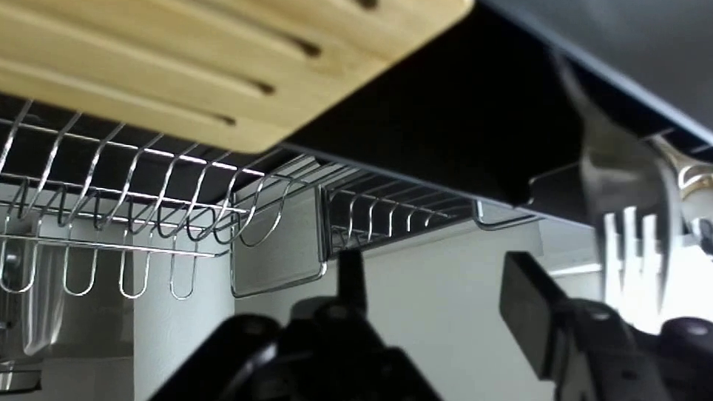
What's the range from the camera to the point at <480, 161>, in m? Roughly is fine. 0.17 metres
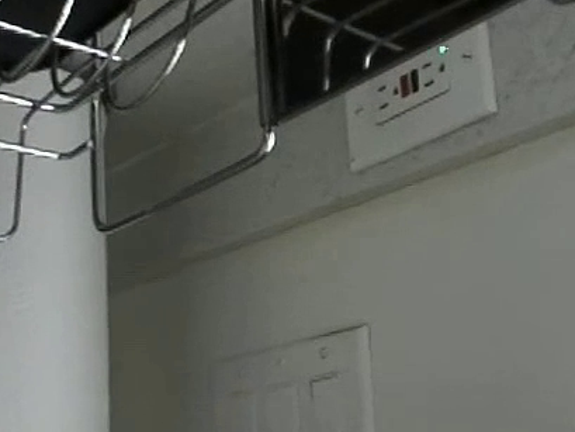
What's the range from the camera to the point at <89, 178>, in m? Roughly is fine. 0.62 metres
